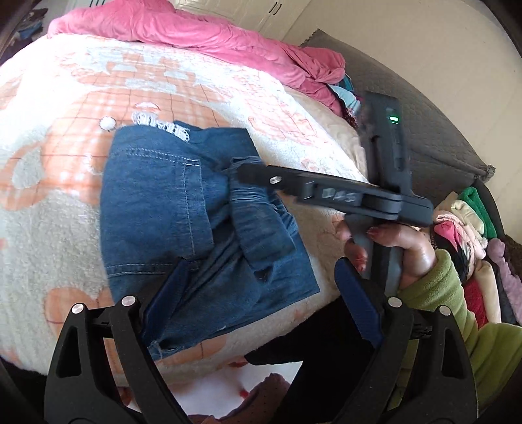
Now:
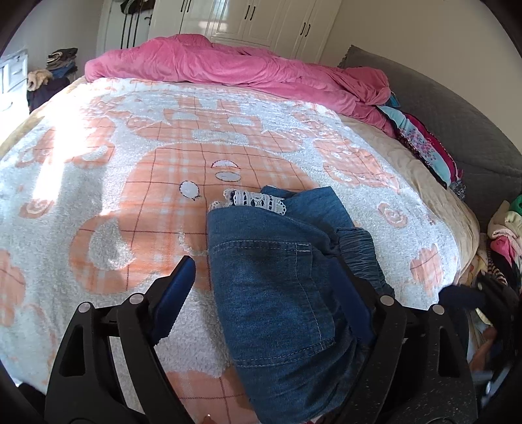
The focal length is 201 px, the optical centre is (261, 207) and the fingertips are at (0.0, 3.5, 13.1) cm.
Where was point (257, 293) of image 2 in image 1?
[135, 194]
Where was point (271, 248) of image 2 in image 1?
[160, 158]
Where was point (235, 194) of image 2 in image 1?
[141, 117]
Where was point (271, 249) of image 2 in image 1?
[160, 158]
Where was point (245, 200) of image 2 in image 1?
[149, 123]
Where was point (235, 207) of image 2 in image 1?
[138, 126]
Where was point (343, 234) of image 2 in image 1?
[237, 161]
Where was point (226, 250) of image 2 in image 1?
[118, 156]
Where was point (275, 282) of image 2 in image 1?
[157, 186]
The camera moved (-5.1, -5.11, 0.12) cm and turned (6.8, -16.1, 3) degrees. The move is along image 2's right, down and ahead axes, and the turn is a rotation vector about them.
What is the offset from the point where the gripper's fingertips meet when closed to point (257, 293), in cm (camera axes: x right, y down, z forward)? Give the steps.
Same point in image 1: (135, 194)
Lens distortion: too large to triangulate
Depth ≈ 13.6 cm
Right of the camera ≈ -0.3 cm
Down from the camera ≈ 6.2 cm
Offset = (right, down, depth) − fingertips = (-0.3, 6.2, 13.6) − (0.0, 3.5, 13.1) = (-0.3, 2.7, 0.5) cm
Between the fingers? no
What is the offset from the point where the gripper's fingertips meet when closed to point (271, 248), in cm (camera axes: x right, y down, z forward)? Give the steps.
Same point in image 1: (160, 158)
Lens distortion: too large to triangulate
Depth ≈ 15.9 cm
Right of the camera = (x − centre x) × depth / focal length = (271 − 261) × 15.9 / 201 = 0.8 cm
Down from the camera = (y − centre y) × depth / focal length = (248 − 207) × 15.9 / 201 = 3.2 cm
Offset = (right, down, depth) − fingertips = (0.8, 3.2, 15.9) − (0.0, 3.5, 13.1) = (0.8, -0.3, 2.8) cm
Between the fingers? no
